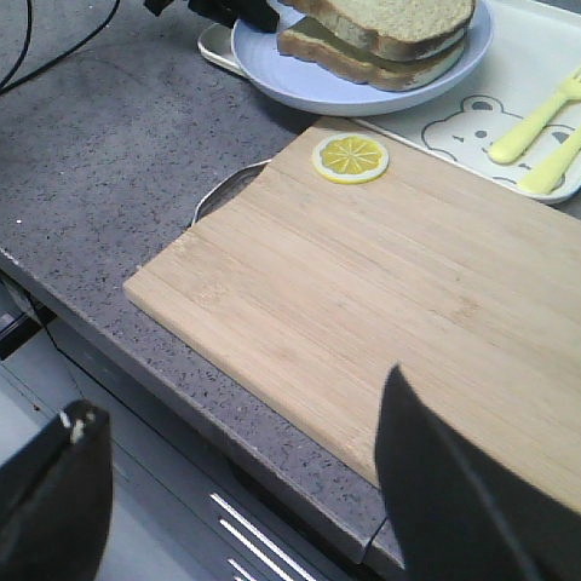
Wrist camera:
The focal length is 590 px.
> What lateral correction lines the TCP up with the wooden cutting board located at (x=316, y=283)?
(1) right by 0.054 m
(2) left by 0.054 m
(1)
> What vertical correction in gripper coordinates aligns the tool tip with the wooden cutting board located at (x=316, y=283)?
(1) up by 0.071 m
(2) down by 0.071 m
(2)
